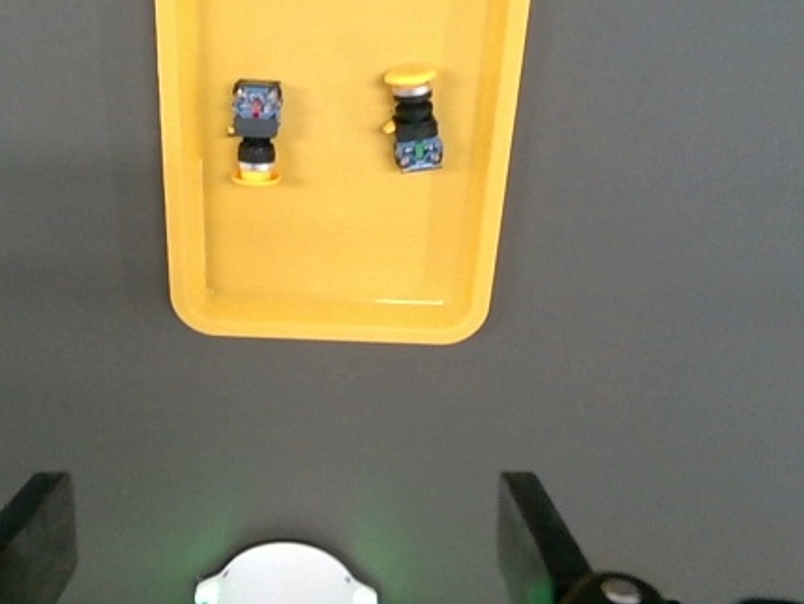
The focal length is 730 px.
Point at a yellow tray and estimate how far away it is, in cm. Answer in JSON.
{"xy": [308, 0], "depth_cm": 53.8}
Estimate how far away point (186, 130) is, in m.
0.556
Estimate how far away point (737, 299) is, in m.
0.625
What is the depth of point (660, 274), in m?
0.617
